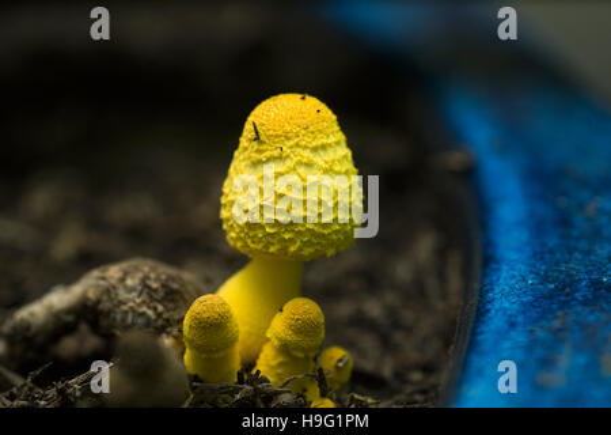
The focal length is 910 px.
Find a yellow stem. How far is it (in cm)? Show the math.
Pixel: (260, 299)
Edges: (242, 364), (277, 260)
Apparent size = √((277 − 242)² + (364 − 260)²) = 110 px
True size ≈ 2.0 cm
Distance = focal length × true size ÷ apparent size = 910 × 2.0 ÷ 110 = 16.5 cm
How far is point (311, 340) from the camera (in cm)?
15.1
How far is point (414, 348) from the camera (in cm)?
20.0
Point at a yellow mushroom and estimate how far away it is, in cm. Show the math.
Pixel: (293, 235)
Edges: (247, 363), (310, 97)
Apparent size = √((310 − 247)² + (363 − 97)²) = 273 px
True size ≈ 4.6 cm
Distance = focal length × true size ÷ apparent size = 910 × 4.6 ÷ 273 = 15.3 cm
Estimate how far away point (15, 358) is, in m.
0.173
